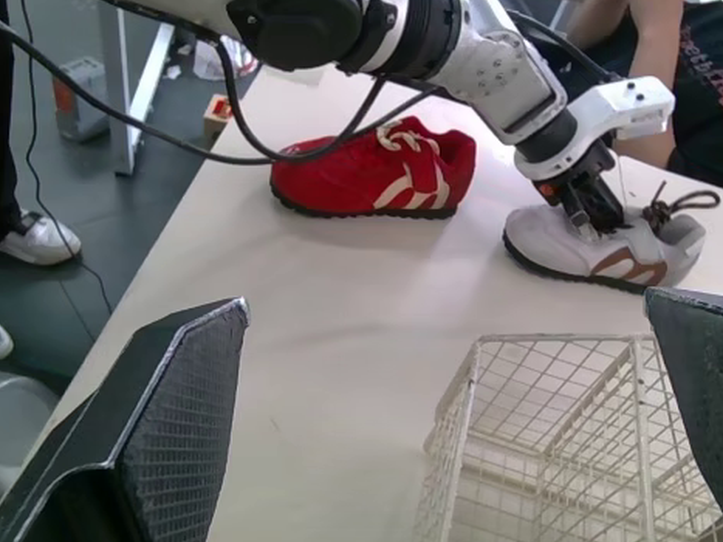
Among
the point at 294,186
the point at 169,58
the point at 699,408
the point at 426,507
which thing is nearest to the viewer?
the point at 699,408

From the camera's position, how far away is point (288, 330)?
1.327 feet

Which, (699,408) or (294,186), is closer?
(699,408)

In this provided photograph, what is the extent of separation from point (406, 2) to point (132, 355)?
0.304 meters

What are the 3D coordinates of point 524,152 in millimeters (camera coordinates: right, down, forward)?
(122, -89, 447)

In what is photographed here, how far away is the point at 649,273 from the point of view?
0.461 m

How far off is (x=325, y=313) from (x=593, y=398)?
7.60 inches

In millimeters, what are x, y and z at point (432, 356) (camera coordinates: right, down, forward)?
(49, 59, 412)

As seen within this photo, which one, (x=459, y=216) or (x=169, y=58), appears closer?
(x=459, y=216)

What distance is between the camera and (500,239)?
507mm

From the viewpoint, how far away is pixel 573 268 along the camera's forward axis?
1.525ft

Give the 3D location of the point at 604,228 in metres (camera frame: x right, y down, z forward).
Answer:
(0.192, -0.034, 0.465)

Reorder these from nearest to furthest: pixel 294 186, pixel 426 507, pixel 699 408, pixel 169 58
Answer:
pixel 699 408
pixel 426 507
pixel 294 186
pixel 169 58

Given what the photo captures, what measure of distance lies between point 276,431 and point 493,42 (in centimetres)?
26.6

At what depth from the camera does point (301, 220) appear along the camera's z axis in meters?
0.475

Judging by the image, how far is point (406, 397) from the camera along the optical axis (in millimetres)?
387

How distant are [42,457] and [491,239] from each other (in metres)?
0.465

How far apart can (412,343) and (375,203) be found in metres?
0.119

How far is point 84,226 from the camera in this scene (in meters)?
1.284

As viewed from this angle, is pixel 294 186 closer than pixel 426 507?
No

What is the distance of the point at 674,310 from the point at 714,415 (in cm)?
2.0

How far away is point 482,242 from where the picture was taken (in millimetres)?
499

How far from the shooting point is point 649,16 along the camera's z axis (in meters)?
0.825
